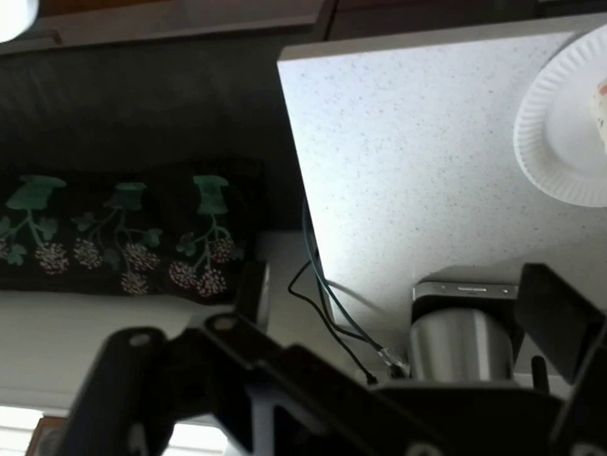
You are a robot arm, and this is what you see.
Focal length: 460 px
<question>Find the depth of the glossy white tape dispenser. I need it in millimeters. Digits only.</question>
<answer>no glossy white tape dispenser visible</answer>
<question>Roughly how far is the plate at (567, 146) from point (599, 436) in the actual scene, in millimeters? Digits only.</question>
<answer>528</answer>
